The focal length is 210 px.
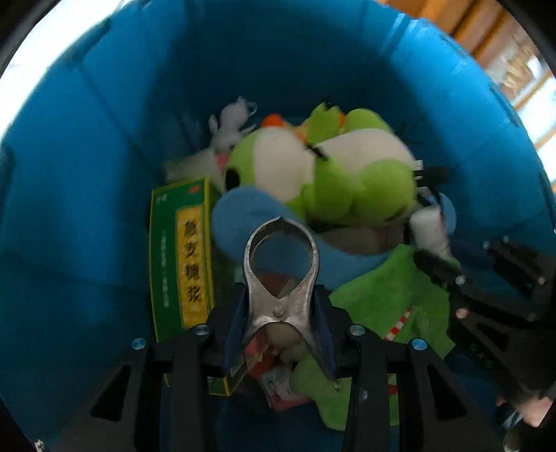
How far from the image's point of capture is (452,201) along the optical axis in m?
0.19

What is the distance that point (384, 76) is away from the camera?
0.827ft

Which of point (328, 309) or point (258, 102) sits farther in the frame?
point (258, 102)

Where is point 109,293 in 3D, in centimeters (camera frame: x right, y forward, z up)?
(-11.7, 11.2, -4.1)

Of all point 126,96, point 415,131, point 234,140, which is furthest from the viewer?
point 234,140

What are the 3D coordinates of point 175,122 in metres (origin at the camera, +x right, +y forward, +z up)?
(-0.135, 0.231, 0.148)

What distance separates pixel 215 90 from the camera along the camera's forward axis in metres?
0.29

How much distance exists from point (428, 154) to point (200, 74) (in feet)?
1.17

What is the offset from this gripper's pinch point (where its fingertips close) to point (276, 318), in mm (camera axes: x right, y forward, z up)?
(0, -32, -6)

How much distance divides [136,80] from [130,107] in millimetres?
34

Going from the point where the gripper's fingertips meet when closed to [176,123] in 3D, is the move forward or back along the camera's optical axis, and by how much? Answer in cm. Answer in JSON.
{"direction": "forward", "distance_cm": 10.2}

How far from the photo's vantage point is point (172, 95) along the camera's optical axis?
214mm

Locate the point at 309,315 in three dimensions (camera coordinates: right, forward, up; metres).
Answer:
(0.015, 0.099, -0.039)

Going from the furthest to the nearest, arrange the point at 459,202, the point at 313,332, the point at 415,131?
the point at 415,131 > the point at 459,202 > the point at 313,332

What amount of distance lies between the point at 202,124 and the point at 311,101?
0.20m

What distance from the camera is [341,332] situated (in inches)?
3.06

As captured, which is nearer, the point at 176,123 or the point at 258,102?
the point at 176,123

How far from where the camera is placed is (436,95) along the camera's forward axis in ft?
0.57

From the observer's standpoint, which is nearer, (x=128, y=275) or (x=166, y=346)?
(x=166, y=346)

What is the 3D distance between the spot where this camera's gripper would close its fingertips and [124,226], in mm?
128

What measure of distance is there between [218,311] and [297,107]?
37.6cm

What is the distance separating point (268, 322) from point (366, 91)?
40.1 centimetres

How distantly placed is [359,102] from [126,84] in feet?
1.24

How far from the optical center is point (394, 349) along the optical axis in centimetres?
6.6

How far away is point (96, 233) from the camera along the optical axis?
107mm

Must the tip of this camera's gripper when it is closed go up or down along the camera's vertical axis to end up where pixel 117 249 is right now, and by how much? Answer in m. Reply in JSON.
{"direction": "up", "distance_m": 0.024}

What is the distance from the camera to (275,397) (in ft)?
0.71
